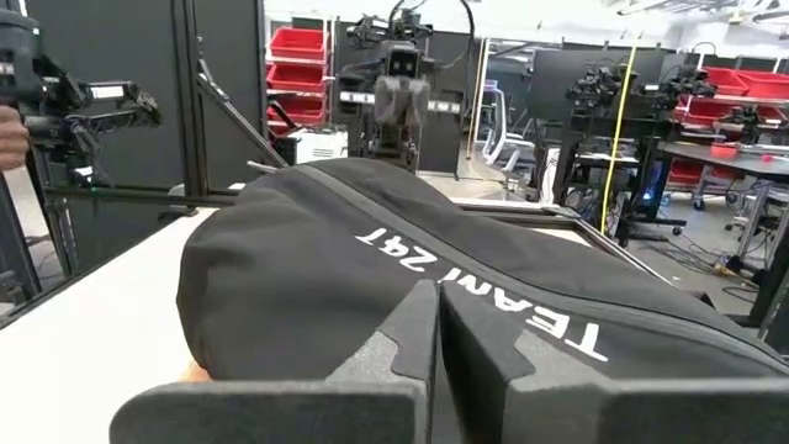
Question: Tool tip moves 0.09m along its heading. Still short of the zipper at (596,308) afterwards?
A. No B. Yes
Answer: B

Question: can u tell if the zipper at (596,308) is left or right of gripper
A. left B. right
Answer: B

